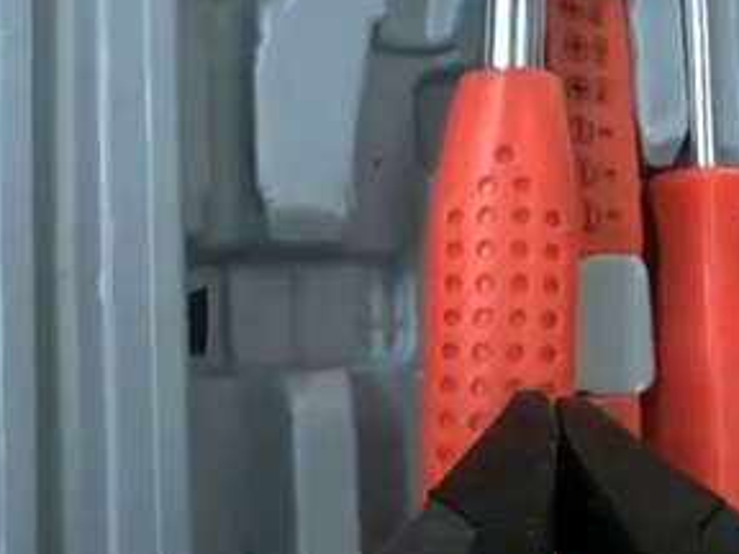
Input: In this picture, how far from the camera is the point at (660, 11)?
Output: The point at (660, 11) lies at roughly 146 mm from the camera.
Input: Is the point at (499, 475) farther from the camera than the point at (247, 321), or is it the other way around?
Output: Between the point at (499, 475) and the point at (247, 321), the more distant from the lens is the point at (247, 321).
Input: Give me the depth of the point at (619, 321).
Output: Relative to the camera, the point at (619, 321) sits at a depth of 133 mm.
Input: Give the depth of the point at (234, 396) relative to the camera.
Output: The camera depth at the point at (234, 396) is 122 mm.
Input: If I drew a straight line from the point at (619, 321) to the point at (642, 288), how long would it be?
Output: Taking depth into account, the point at (619, 321) and the point at (642, 288) are 8 mm apart.
